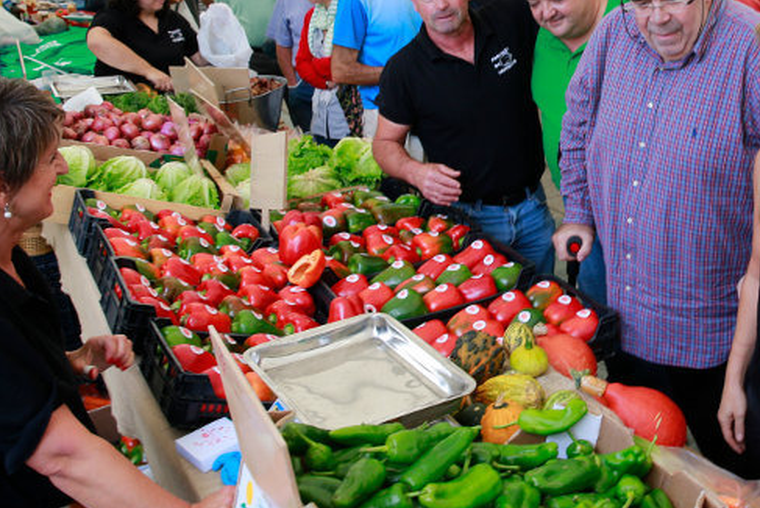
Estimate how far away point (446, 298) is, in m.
2.859
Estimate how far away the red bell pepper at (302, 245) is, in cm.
327.0
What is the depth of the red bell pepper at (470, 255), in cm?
311.7
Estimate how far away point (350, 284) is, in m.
3.008
